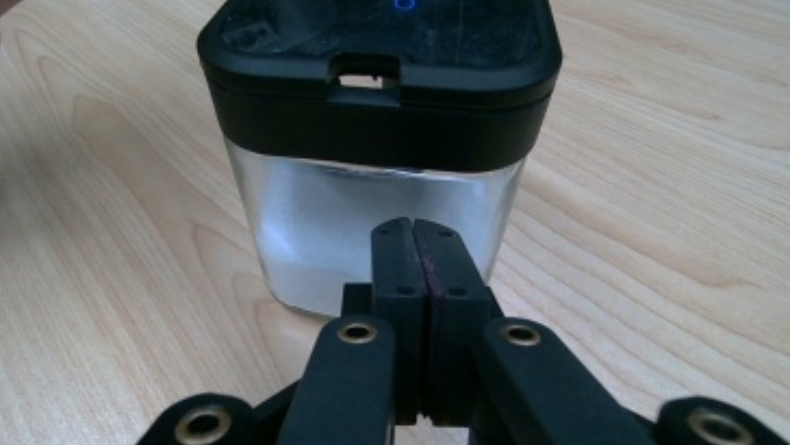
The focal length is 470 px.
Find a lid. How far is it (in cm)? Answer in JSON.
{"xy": [454, 42], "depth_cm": 9.2}
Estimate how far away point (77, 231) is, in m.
0.179
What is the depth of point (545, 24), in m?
0.099
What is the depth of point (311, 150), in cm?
9.8
